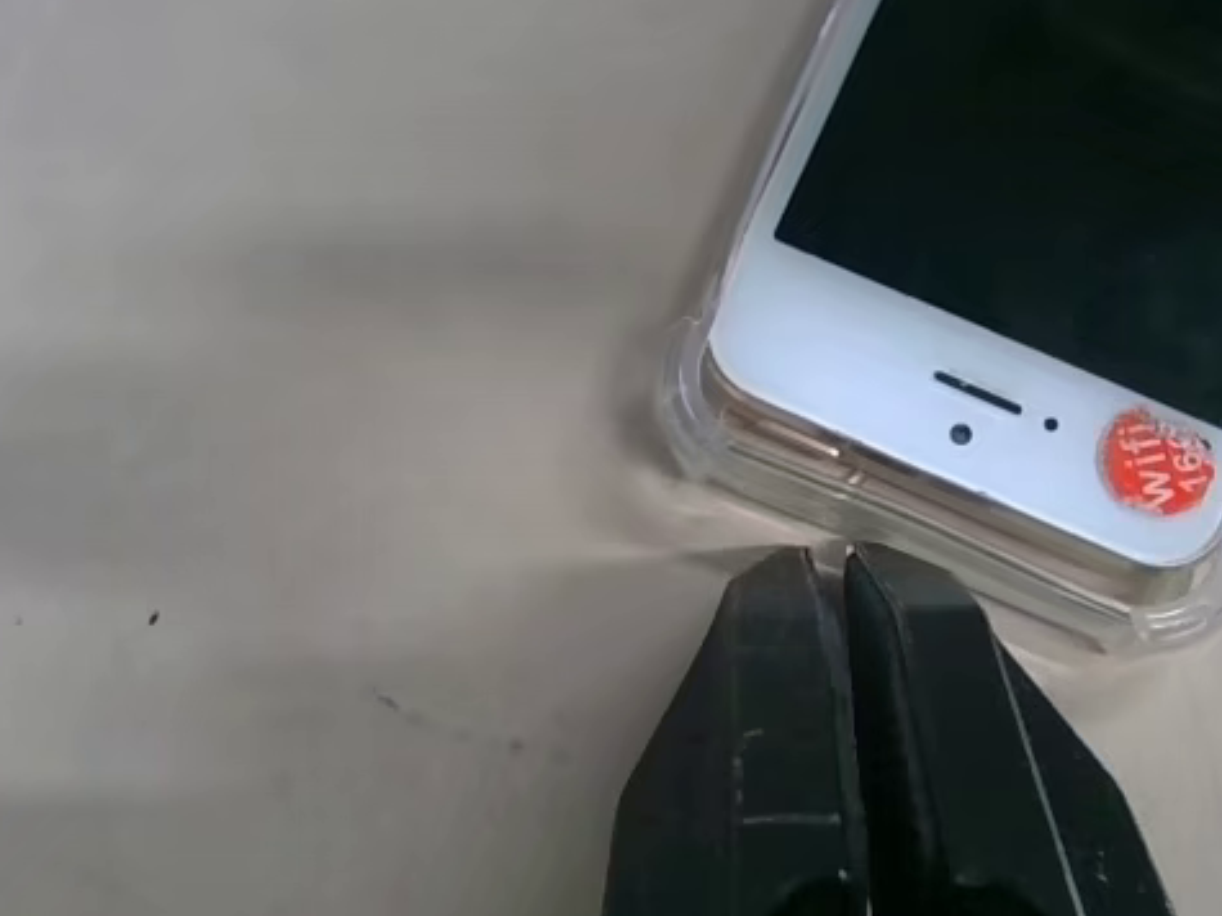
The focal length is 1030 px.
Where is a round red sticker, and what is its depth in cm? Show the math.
Pixel: (1161, 464)
Opposite edges: (1101, 440), (1206, 495)
Span in pixels = sqrt((1206 - 1101)^2 + (495 - 440)^2) = 119 px
Physical span ≈ 1.1 cm
Depth = focal length * physical span / span in pixels = 1030 * 1.1 / 119 = 9.5 cm
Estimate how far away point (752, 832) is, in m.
0.063
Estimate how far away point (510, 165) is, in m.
0.110
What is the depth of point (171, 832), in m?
0.095
